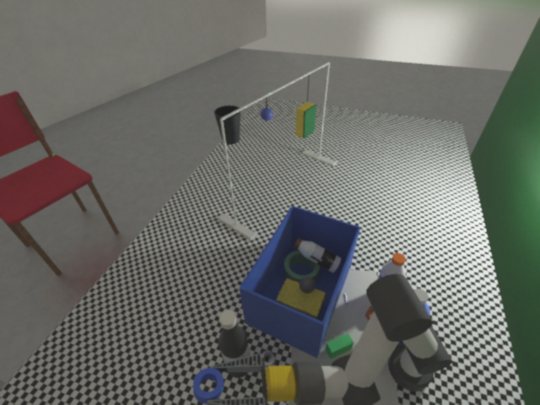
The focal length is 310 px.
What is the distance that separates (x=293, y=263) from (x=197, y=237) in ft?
1.112

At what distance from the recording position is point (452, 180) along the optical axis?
3.987ft

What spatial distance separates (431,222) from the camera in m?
1.052

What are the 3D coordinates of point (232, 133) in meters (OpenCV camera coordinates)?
(-0.104, -0.191, 0.848)

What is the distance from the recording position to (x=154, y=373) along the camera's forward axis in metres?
0.717

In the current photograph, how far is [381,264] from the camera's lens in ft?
3.045

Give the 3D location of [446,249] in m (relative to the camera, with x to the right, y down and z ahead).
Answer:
(0.559, 0.148, 0.965)

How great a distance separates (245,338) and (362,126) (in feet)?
4.098

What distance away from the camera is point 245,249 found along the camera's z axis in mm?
984

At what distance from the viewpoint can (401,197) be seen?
3.768 ft

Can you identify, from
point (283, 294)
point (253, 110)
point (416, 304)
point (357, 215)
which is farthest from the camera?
point (253, 110)

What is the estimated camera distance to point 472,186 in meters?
1.186

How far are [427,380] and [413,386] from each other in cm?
3.4

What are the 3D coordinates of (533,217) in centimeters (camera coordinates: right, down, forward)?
(83.1, 4.7, 96.1)

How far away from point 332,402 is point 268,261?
34.7 cm

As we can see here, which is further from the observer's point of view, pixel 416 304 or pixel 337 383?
pixel 337 383

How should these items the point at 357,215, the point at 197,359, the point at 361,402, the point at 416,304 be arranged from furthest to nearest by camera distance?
the point at 357,215 → the point at 197,359 → the point at 361,402 → the point at 416,304

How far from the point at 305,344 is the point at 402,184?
2.541 ft

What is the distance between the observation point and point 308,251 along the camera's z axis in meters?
0.842

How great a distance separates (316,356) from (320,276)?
0.230 m

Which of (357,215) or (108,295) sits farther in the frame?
(357,215)

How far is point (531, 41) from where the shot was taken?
48.91 inches

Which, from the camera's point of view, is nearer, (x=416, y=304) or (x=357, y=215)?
(x=416, y=304)
